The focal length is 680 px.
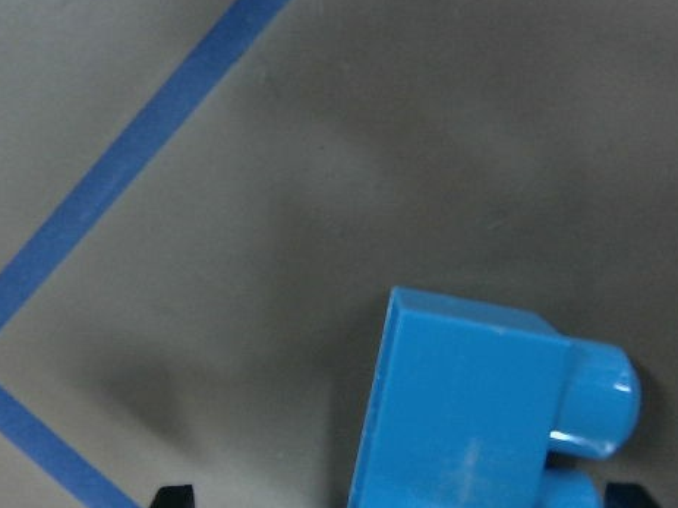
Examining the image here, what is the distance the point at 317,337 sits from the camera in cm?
17.4

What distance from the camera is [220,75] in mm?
168

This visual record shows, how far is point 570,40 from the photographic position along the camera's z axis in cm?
16.4

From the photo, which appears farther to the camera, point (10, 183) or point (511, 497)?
point (10, 183)

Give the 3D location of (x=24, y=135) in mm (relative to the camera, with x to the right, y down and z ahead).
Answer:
(-79, -30, 171)

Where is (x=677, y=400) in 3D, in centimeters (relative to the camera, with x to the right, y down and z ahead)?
(8.7, 3.8, 17.3)

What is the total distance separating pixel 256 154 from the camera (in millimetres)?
170

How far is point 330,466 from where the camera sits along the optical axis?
17.8 cm

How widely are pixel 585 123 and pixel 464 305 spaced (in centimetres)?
5.4

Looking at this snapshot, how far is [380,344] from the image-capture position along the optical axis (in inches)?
6.83

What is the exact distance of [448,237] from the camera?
6.69 inches

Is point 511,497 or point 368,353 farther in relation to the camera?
point 368,353

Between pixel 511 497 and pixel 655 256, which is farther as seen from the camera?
pixel 655 256

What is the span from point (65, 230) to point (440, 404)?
103 millimetres

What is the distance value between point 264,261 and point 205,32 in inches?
2.28

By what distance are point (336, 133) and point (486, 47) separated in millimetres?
42

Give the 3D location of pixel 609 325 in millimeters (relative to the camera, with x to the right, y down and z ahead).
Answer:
(69, 18, 171)

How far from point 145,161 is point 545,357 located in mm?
106

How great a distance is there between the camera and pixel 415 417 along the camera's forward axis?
0.465ft

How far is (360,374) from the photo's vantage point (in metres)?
0.175

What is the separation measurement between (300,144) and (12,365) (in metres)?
0.095
